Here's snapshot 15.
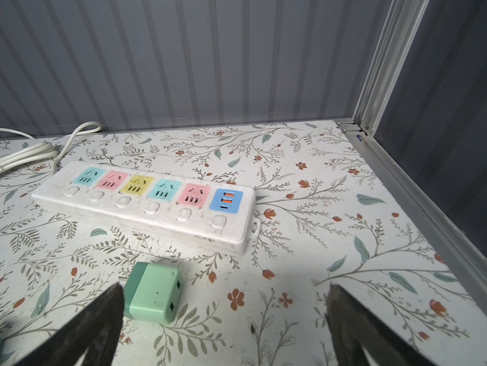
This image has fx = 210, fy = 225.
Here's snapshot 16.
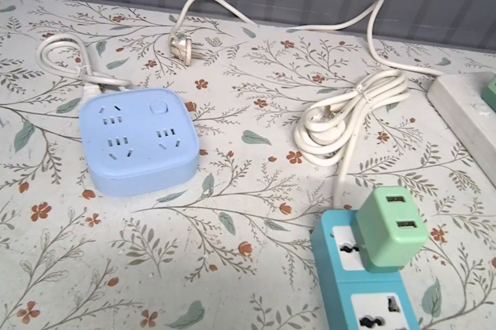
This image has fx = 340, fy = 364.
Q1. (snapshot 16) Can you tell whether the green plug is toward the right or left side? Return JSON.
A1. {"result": "right"}

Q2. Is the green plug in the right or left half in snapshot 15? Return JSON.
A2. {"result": "left"}

